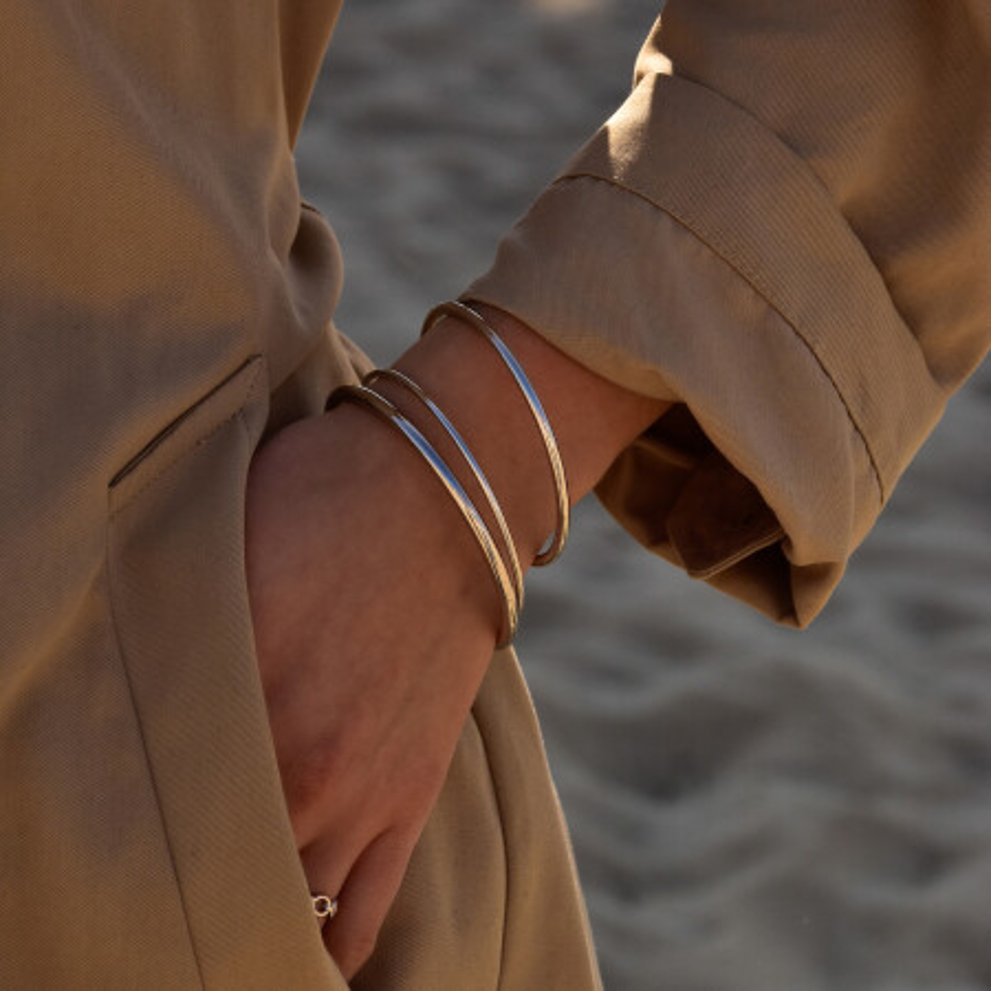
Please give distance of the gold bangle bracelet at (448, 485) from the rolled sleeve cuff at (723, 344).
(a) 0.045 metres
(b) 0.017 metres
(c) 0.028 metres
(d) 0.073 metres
(d)
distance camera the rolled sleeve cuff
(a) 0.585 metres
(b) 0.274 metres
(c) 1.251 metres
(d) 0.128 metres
(a)
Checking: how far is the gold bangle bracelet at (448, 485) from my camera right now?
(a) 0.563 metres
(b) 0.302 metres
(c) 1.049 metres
(a)
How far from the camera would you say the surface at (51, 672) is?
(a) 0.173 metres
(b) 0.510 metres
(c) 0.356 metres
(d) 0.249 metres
(b)
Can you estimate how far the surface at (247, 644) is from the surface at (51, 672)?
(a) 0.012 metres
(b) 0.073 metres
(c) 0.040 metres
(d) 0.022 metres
(c)
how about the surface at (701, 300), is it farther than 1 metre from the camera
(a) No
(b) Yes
(a)
